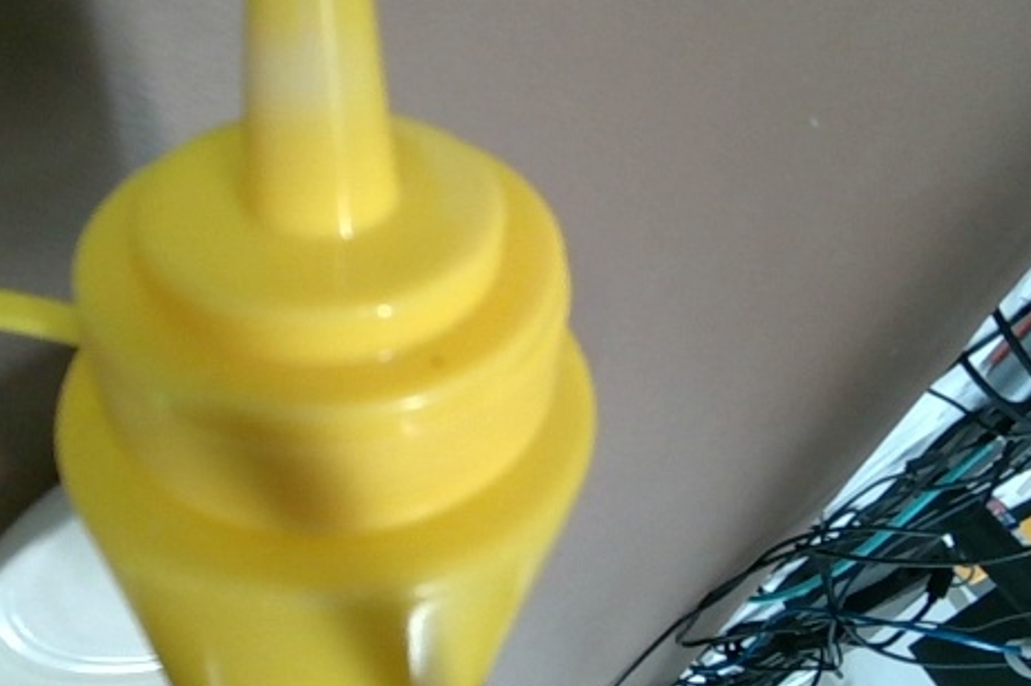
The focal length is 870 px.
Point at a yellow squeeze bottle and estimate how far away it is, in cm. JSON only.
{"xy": [325, 432], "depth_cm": 7.0}
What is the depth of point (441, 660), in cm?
8.9
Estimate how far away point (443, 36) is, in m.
0.188
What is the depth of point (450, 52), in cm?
19.2
